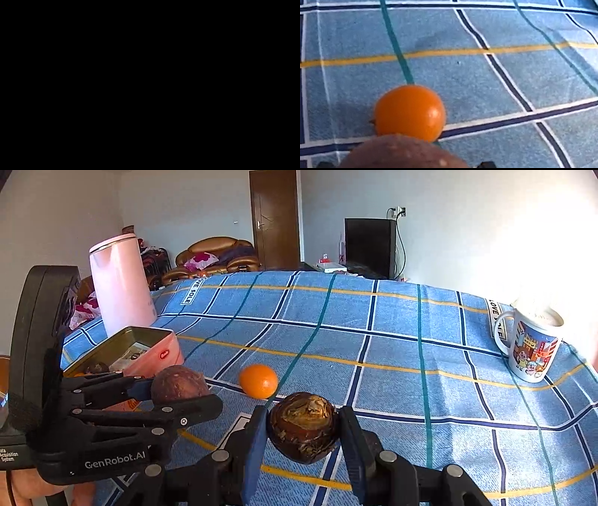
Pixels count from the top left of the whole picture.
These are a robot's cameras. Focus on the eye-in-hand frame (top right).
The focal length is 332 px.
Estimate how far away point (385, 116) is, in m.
0.178
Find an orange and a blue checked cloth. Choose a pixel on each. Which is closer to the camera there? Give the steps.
Orange: pixel (408, 113), depth ≈ 17.7 cm
Blue checked cloth: pixel (360, 18), depth ≈ 29.3 cm
Depths: 17.7 < 29.3
Answer: orange
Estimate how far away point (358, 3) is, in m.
0.305
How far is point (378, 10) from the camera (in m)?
0.305
